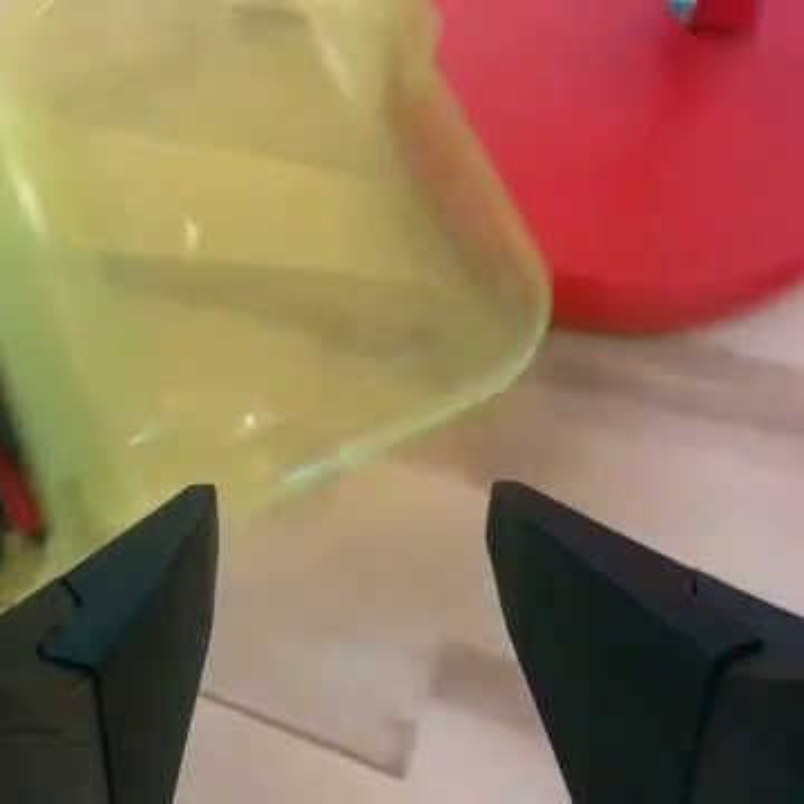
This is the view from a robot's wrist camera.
What's the planar correction from the current tool axis to the glossy lid at (237, 224), in metres? Answer in JSON. Count right and up as positive. Answer: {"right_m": -0.033, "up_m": 0.025}
Along the approach vector, what's the offset from the TCP to the glossy lid at (237, 224), in metres? Answer in JSON. Answer: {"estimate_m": 0.162}
